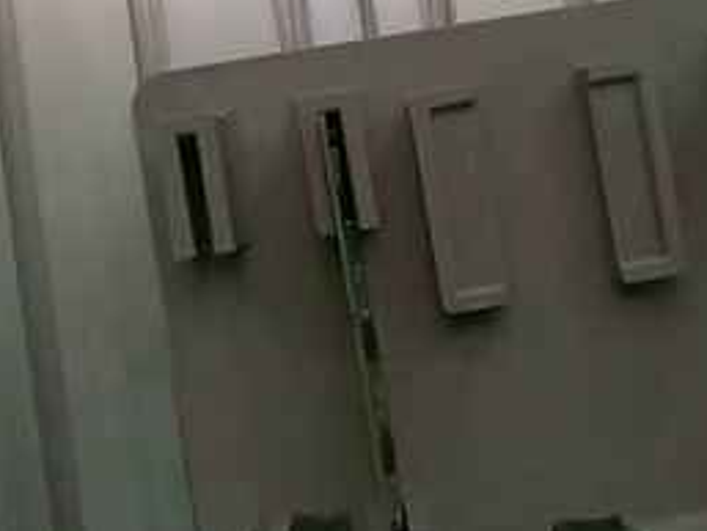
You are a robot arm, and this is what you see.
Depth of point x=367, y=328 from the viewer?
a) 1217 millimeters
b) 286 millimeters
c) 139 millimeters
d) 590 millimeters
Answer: b)
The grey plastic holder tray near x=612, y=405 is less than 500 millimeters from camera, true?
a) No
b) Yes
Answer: b)
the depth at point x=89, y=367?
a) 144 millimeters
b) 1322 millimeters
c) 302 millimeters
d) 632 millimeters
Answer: c)
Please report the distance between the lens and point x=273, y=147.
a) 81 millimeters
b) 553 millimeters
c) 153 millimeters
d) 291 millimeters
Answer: d)
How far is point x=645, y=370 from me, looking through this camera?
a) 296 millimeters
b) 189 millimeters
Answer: a)
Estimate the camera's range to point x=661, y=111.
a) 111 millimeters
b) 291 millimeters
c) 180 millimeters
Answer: b)
